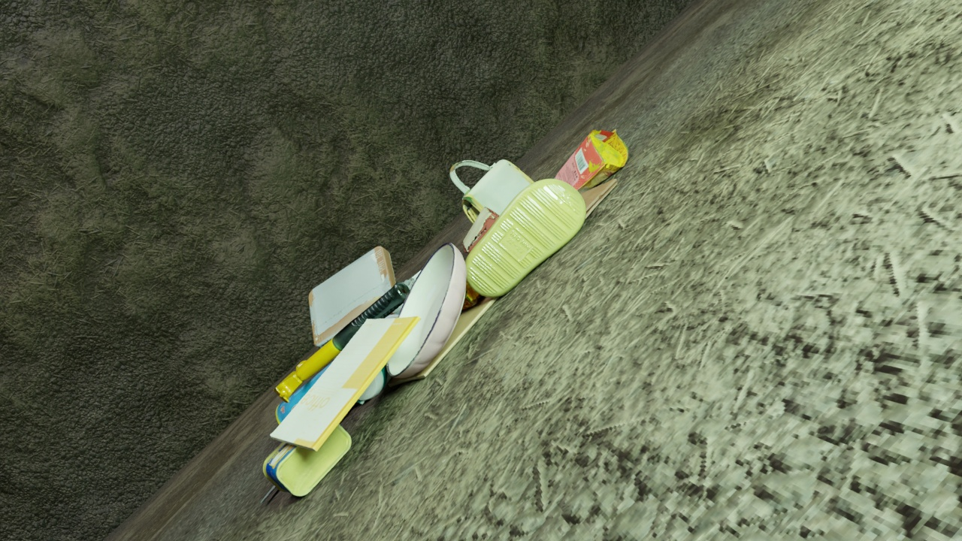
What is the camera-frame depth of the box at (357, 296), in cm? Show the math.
Edges: (310, 323), (390, 256)
True size across the line of sight ≈ 18.6 cm
Size in the image = √((390 - 310)² + (323 - 256)²) = 104 px
Focal length ≈ 690 px
Depth = focal length · true size / size in the image = 690 · 18.6 / 104 = 123.4 cm
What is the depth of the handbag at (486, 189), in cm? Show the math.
Edges: (451, 181), (533, 181)
True size across the line of sight ≈ 16.6 cm
Size in the image = 533 - 451 = 82 px
Depth = focal length · true size / size in the image = 690 · 16.6 / 82 = 139.7 cm
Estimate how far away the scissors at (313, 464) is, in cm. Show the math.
Edges: (276, 488), (340, 425)
True size across the line of sight ≈ 13.7 cm
Size in the image = √((340 - 276)² + (488 - 425)²) = 90 px
Depth = focal length · true size / size in the image = 690 · 13.7 / 90 = 105.0 cm
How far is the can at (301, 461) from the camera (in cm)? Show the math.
Edges: (277, 488), (340, 425)
True size across the line of sight ≈ 11.3 cm
Size in the image = √((340 - 277)² + (488 - 425)²) = 89 px
Depth = focal length · true size / size in the image = 690 · 11.3 / 89 = 87.6 cm
